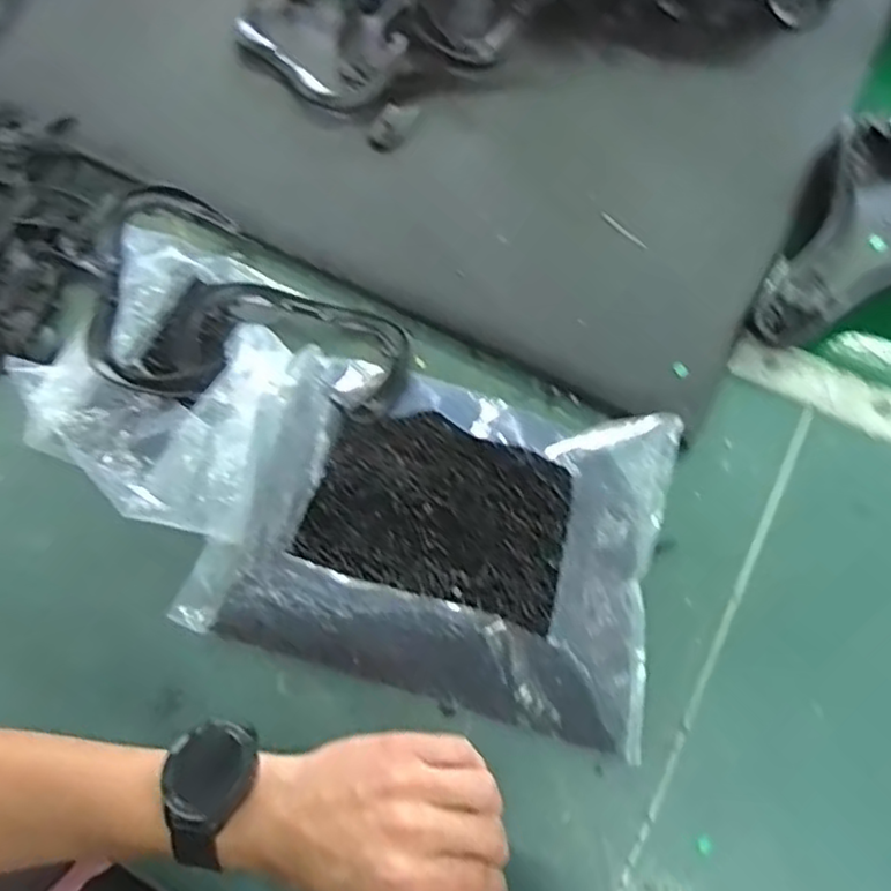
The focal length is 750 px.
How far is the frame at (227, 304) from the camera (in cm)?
58.5
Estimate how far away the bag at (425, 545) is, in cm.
52.4
